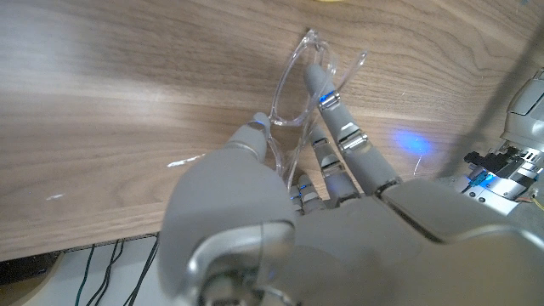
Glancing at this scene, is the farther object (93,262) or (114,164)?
(93,262)

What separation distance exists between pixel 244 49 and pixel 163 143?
0.278ft

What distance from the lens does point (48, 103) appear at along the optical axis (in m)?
0.104

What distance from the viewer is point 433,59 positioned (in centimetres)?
21.9

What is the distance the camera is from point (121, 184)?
138 millimetres

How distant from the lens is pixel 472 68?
259 millimetres

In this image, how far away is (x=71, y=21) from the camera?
95 millimetres

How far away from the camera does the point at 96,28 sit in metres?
0.099

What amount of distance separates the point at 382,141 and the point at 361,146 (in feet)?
0.579

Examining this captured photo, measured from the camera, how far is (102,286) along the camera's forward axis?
0.892m

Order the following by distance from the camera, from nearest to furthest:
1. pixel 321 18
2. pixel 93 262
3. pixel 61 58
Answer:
1. pixel 61 58
2. pixel 321 18
3. pixel 93 262

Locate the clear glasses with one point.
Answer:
(299, 88)

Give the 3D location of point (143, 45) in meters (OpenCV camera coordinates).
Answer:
(-0.076, -0.063, 0.110)

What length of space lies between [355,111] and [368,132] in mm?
39

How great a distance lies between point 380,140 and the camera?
0.245 meters

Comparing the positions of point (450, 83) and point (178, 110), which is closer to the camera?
point (178, 110)

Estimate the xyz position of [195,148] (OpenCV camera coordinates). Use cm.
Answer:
(-6.1, -1.0, 14.9)

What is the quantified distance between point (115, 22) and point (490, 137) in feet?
2.028
